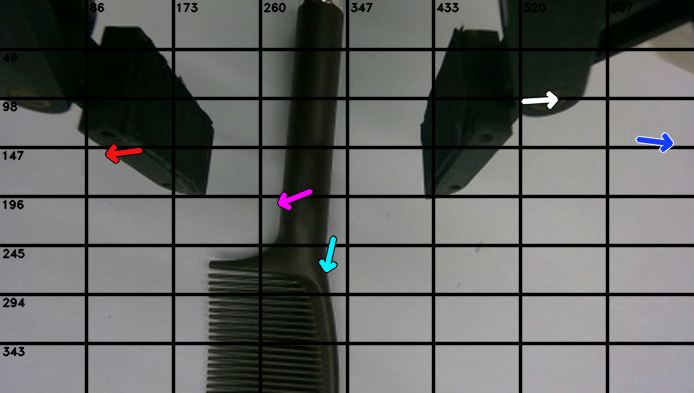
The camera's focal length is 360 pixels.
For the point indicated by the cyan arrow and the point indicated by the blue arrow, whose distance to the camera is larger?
The point indicated by the blue arrow
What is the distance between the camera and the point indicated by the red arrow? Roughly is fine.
Approximately 15 cm
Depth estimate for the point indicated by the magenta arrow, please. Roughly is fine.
Approximately 15 cm
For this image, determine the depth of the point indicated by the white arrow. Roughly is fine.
Approximately 6 cm
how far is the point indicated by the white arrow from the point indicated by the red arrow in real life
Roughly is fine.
Approximately 16 cm
